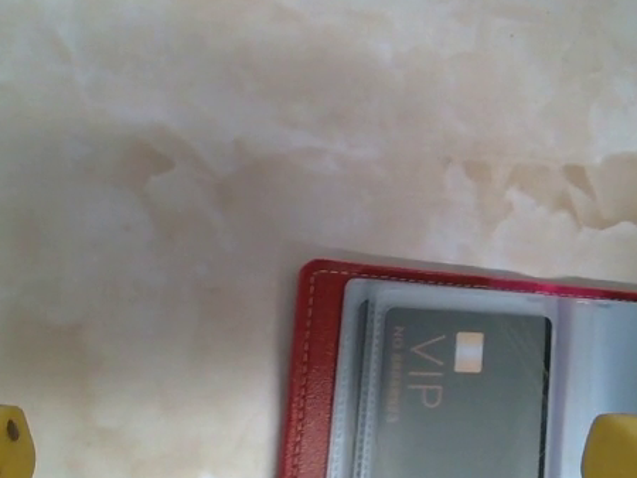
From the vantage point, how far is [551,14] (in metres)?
0.181

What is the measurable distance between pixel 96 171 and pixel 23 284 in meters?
0.033

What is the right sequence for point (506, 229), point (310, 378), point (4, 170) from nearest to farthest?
point (4, 170) → point (310, 378) → point (506, 229)

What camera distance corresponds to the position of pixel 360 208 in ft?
0.521

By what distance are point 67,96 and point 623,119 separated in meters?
0.173

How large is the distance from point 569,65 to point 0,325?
0.184 meters

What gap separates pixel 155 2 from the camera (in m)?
0.144

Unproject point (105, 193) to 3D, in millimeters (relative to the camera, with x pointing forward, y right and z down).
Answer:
(138, -54, -12)

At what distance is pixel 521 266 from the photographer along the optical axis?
17.4cm

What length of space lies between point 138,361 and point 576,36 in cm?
16.9

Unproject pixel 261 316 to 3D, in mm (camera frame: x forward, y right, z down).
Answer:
(149, -15, 21)

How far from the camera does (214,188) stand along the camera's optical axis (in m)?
0.146

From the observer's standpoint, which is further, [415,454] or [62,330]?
[415,454]

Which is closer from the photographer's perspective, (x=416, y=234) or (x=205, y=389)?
(x=205, y=389)

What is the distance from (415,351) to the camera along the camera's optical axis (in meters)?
0.161

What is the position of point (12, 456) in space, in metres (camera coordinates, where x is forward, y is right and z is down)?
(0.088, -0.049, 0.035)

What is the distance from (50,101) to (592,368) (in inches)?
6.95

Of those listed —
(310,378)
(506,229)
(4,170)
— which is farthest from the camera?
(506,229)

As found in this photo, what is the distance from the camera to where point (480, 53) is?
0.567ft

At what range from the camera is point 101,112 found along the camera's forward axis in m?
0.139

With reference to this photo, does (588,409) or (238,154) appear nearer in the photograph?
(238,154)

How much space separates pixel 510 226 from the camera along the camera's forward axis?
17.4cm

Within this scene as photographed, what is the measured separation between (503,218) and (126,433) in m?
0.123
